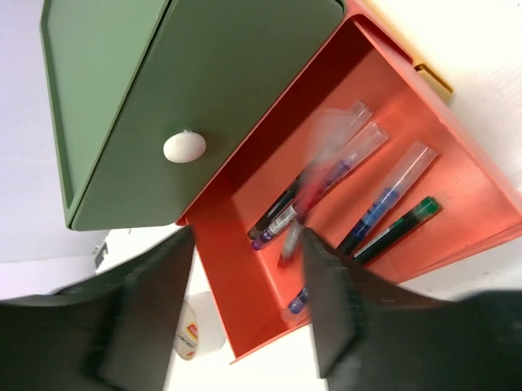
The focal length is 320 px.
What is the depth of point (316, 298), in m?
0.118
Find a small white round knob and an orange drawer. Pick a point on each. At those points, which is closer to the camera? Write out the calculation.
Small white round knob: pixel (185, 146), depth ~ 15.8 cm
Orange drawer: pixel (361, 65), depth ~ 20.5 cm
Compare the depths: 15.8 < 20.5
Answer: small white round knob
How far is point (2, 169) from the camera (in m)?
0.545
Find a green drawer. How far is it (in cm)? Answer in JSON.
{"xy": [142, 71], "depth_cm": 12.3}
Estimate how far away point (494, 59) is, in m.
0.221
